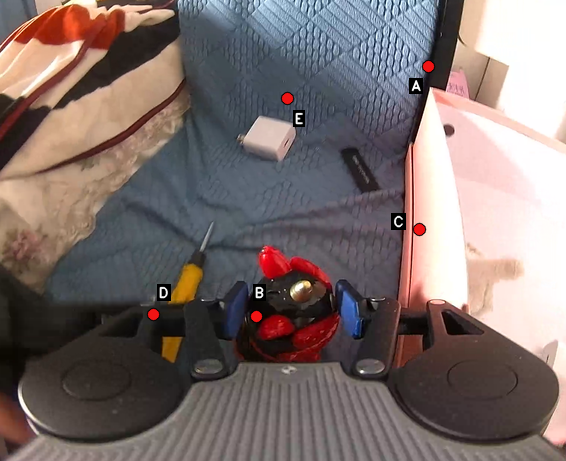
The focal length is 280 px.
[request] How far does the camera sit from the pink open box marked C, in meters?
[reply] Estimated at 0.219 meters.
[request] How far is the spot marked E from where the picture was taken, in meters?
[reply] Somewhere near 0.327 meters.
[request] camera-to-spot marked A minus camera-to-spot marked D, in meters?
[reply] Just about 0.165 meters.
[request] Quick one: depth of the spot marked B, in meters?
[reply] Approximately 0.129 meters.
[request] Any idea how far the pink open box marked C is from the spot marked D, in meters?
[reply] Roughly 0.215 meters.
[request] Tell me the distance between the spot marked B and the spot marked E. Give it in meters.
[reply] Roughly 0.290 meters in a straight line.
